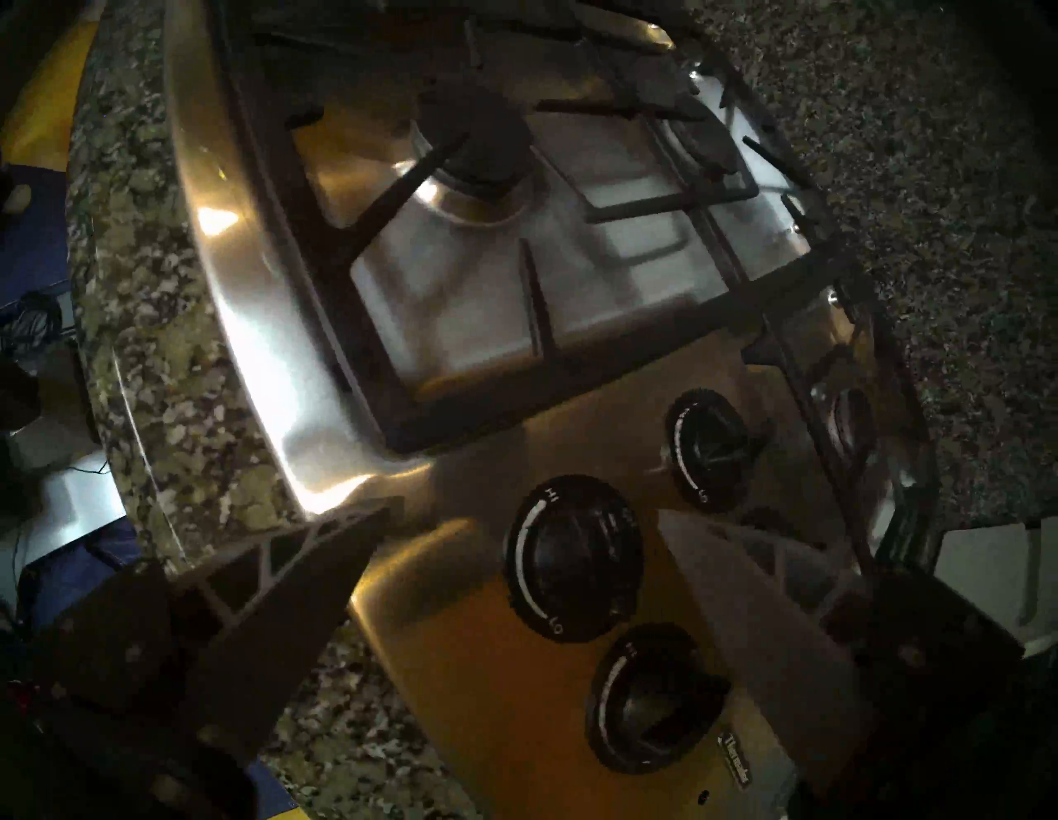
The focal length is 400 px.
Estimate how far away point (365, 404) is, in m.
0.125
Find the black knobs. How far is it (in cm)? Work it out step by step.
Pixel: (573, 558)
Endpoints: (574, 475), (574, 642)
Span in the image = 642 - 475 = 167 px
Real span ≈ 6.8 cm
Distance = focal length * real span / span in the image = 400 * 6.8 / 167 = 16.3 cm
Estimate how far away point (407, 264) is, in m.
0.179
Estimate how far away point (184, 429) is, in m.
0.125
